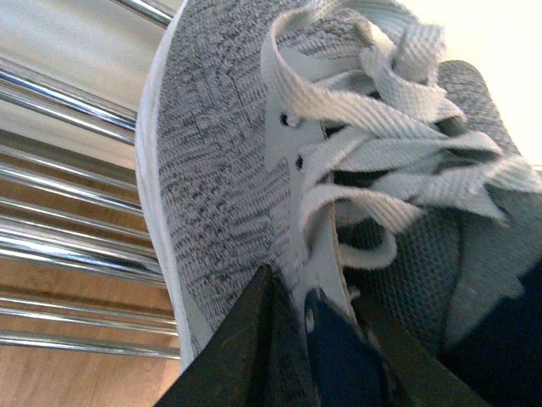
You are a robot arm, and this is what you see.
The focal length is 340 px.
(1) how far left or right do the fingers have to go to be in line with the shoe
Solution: Right: 0.004 meters
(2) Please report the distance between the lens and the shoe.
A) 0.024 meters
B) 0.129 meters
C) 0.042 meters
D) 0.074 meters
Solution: D)
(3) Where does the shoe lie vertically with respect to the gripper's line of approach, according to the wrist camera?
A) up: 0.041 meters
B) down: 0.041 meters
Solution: A)
